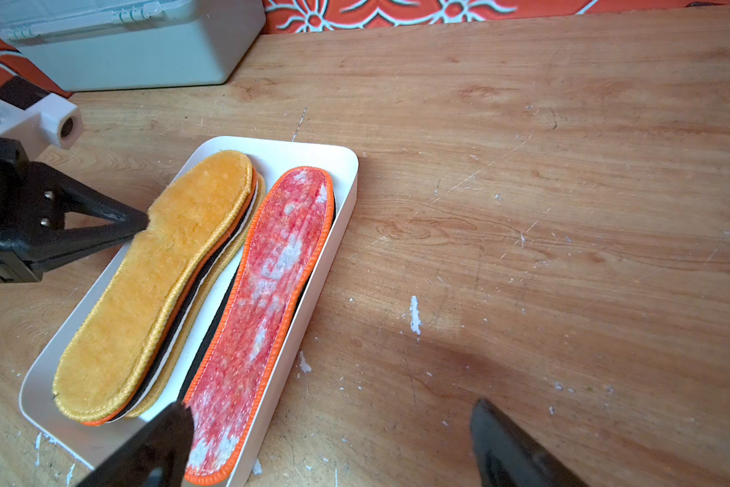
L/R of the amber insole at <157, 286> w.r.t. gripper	left
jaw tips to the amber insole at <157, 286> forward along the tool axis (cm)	13.8
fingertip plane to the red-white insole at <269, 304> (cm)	11.4
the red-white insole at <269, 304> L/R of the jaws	left
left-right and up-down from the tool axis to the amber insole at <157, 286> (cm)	14.3 to the left, 4.2 down
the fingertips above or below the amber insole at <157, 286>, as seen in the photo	below
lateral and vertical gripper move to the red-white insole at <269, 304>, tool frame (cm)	4.6 to the left, 4.2 down
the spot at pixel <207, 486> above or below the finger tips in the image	below
